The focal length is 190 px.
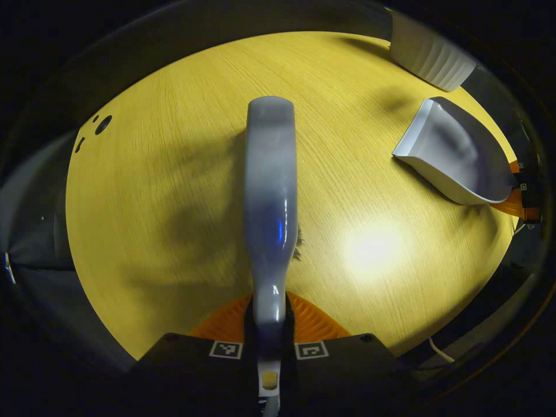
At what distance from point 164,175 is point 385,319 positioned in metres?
0.283

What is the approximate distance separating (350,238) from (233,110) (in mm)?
180

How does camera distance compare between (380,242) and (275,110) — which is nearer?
(275,110)

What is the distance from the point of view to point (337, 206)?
15.1 centimetres

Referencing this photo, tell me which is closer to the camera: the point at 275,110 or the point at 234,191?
the point at 275,110

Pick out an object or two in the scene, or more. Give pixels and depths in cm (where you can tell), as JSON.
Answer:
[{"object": "yellow wooden desktop", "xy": [161, 191], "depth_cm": 15.2}, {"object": "dustpan", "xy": [456, 154]}, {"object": "bin", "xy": [431, 54]}, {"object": "small grey broom", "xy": [271, 185], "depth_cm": 10.1}]

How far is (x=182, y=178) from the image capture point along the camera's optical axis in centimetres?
15.3

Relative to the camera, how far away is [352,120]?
0.162 m

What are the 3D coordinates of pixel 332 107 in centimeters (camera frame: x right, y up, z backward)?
(5.9, 12.2, -16.4)

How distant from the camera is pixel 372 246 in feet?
0.480

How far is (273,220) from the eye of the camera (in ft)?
0.324

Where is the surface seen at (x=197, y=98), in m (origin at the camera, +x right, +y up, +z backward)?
(-0.092, 0.147, -0.166)

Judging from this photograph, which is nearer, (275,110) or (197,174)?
(275,110)

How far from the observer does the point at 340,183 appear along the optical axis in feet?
0.502

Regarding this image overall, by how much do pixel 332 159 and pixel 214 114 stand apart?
0.128 m

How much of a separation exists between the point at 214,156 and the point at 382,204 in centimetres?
16.1

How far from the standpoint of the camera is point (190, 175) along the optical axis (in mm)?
153

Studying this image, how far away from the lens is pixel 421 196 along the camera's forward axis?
151 millimetres
